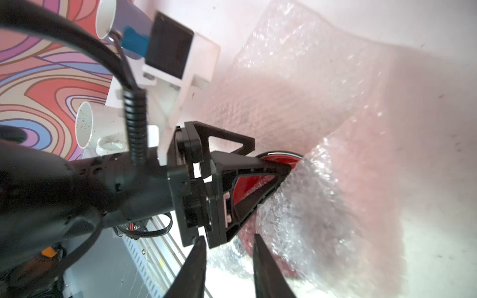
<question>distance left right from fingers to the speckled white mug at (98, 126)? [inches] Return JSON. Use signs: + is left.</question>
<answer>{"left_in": 10.1}</answer>
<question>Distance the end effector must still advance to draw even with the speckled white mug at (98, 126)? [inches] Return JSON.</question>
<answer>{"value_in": 9.3}</answer>
